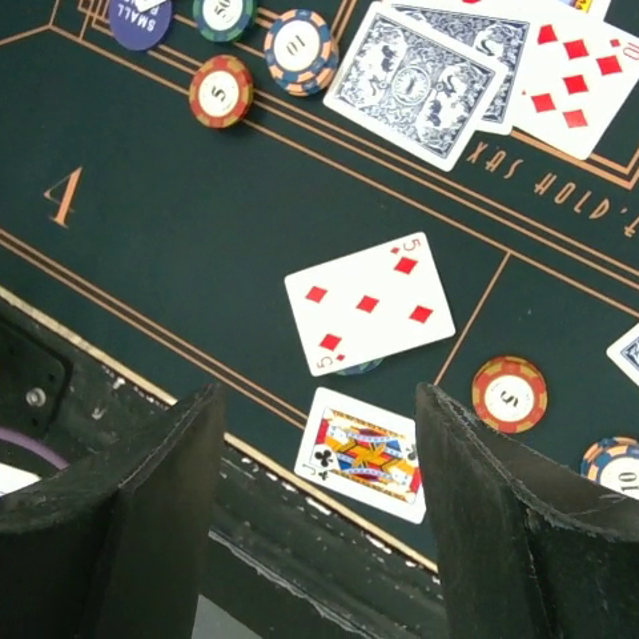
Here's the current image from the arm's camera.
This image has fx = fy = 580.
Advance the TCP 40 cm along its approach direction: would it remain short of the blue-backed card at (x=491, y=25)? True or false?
false
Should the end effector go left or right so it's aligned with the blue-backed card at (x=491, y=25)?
right
